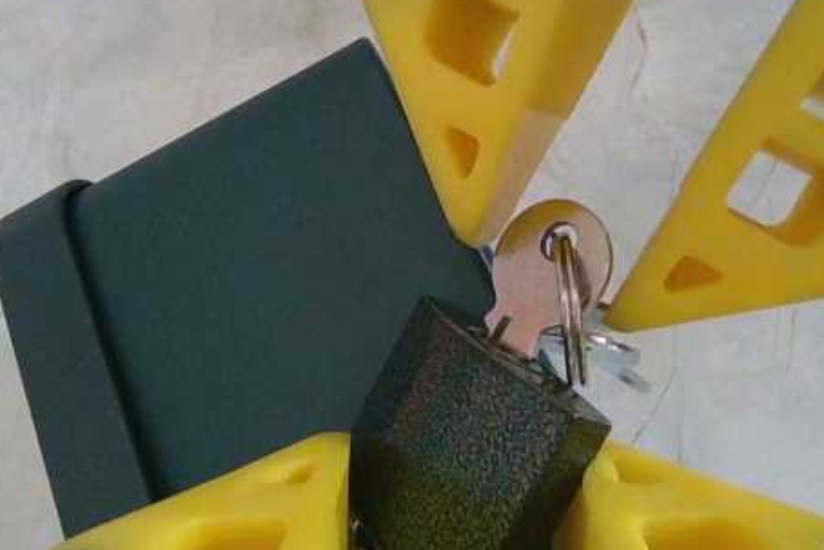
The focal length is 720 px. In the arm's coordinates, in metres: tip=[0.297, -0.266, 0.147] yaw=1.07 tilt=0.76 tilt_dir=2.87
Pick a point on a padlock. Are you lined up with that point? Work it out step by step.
Padlock: pixel (469, 469)
Spot straight below the gripper: (462, 479)
Offset right in the picture ≈ 0.004 m
Offset up in the picture ≈ 0.002 m
Picture right, in the arm's axes = (cos(yaw), sin(yaw)) = (cos(1.07), sin(1.07)) = (0.480, 0.877)
Picture up, in the arm's axes = (-sin(yaw), cos(yaw)) = (-0.877, 0.480)
Move = offset right × picture right + offset up × picture up = 0.004 × (0.480, 0.877) + 0.002 × (-0.877, 0.480) = (0.000, 0.004) m
Target = tip + move = (0.297, -0.266) + (0.000, 0.004) = (0.297, -0.262) m
Distance to move = √(0.000² + 0.004²) = 0.004 m
Lined up (within 0.02 m)? 0.004 < 0.02, so yes
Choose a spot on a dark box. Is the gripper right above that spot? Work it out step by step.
Dark box: pixel (231, 316)
Spot straight below the gripper: (462, 479)
Offset right in the picture ≈ -0.038 m
Offset up in the picture ≈ 0.023 m
Picture right, in the arm's axes = (cos(yaw), sin(yaw)) = (cos(1.07), sin(1.07)) = (0.480, 0.877)
Picture up, in the arm's axes = (-sin(yaw), cos(yaw)) = (-0.877, 0.480)
Move = offset right × picture right + offset up × picture up = -0.038 × (0.480, 0.877) + 0.023 × (-0.877, 0.480) = (-0.038, -0.022) m
Target = tip + move = (0.297, -0.266) + (-0.038, -0.022) = (0.259, -0.288) m
Distance to move = √((-0.038)² + (-0.022)²) = 0.044 m
Lined up (within 0.02 m)? 0.044 ≥ 0.02, so no
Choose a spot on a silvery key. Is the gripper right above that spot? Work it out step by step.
Silvery key: pixel (549, 267)
Spot straight below the gripper: (462, 479)
Offset right in the picture ≈ 0.012 m
Offset up in the picture ≈ 0.025 m
Picture right, in the arm's axes = (cos(yaw), sin(yaw)) = (cos(1.07), sin(1.07)) = (0.480, 0.877)
Picture up, in the arm's axes = (-sin(yaw), cos(yaw)) = (-0.877, 0.480)
Move = offset right × picture right + offset up × picture up = 0.012 × (0.480, 0.877) + 0.025 × (-0.877, 0.480) = (-0.016, 0.023) m
Target = tip + move = (0.297, -0.266) + (-0.016, 0.023) = (0.281, -0.243) m
Distance to move = √((-0.016)² + 0.023²) = 0.028 m
Lined up (within 0.02 m)? 0.028 ≥ 0.02, so no
